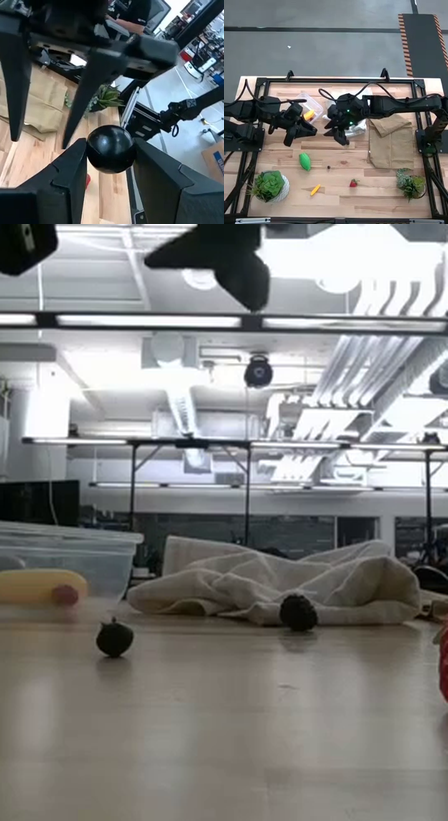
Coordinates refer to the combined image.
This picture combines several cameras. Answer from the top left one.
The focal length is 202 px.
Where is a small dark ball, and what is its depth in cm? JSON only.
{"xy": [109, 149], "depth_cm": 9.5}
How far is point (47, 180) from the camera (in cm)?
6.2
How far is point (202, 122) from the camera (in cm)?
456.7
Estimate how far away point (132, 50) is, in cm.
14.8
